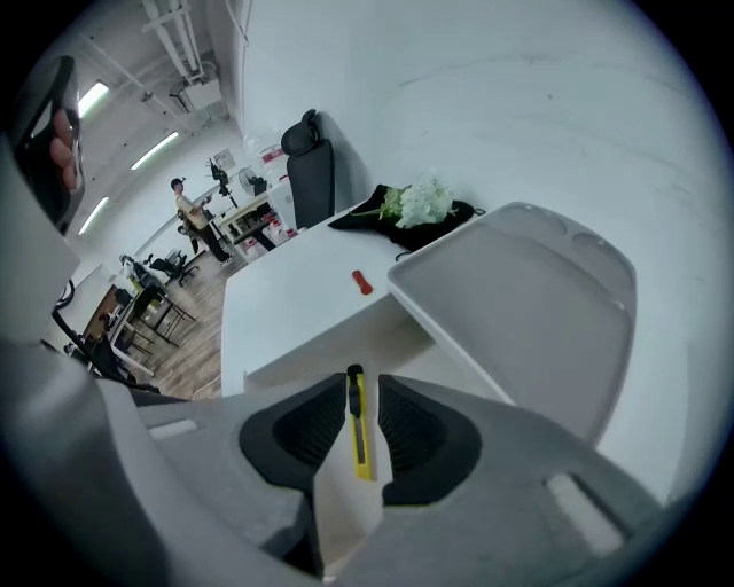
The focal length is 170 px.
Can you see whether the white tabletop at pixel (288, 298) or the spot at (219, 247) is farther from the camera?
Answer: the spot at (219, 247)
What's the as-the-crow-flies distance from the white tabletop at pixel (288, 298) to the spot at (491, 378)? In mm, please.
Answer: 303 mm
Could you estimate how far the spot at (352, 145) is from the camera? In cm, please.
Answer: 54.7 cm
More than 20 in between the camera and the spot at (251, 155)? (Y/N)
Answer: Y
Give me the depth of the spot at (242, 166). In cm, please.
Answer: 355.7 cm
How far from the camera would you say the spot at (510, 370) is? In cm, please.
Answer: 7.6 cm
